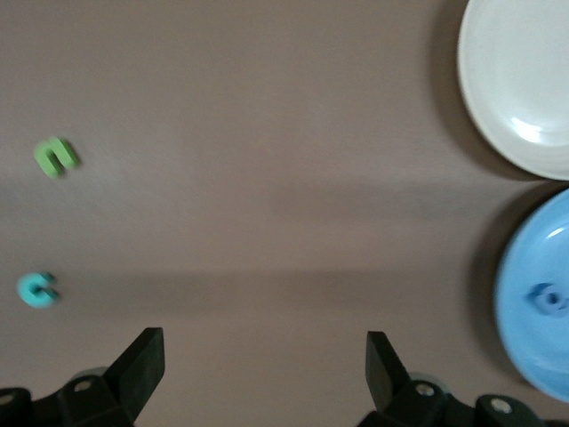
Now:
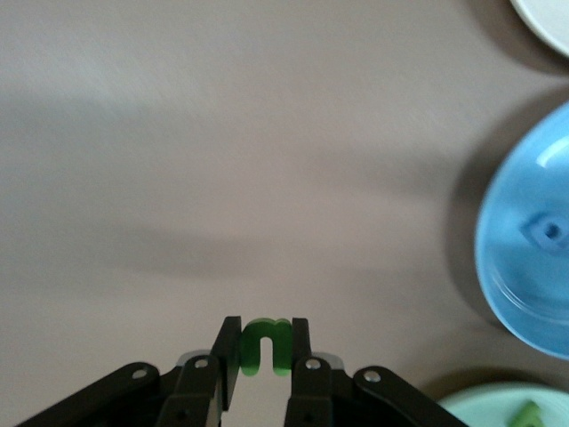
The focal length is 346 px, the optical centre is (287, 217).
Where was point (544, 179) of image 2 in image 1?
[537, 257]
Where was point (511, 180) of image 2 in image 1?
[513, 261]
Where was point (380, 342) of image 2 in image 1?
hidden
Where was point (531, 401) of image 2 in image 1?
out of view
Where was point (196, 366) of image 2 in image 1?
on the gripper
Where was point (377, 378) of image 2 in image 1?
on the gripper
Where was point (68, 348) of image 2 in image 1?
out of view
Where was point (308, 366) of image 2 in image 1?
on the gripper
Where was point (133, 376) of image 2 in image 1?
on the gripper
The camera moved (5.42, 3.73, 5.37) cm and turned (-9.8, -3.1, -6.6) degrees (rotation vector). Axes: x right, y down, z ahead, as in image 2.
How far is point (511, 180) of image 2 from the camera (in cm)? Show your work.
In image 1: (513, 261)
Lens distortion: small
Corrected for the turn = (513, 261) rotated by (9.8, 3.1, 6.6) degrees = (534, 230)
Parallax in y = 230 - 180 = 50 px
Pixels from centre = 230 - 217 = 13 px
Depth = (focal length * move down - pixels from centre * move ahead) / parallax = (346 * 3.73 - 13 * 5.37) / 50 = (1290.58 - 69.81) / 50 = 1220.77 / 50 = 24.4 cm
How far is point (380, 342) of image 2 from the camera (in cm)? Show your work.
In image 1: hidden, so can't triangulate
Depth ~ 27.6 cm
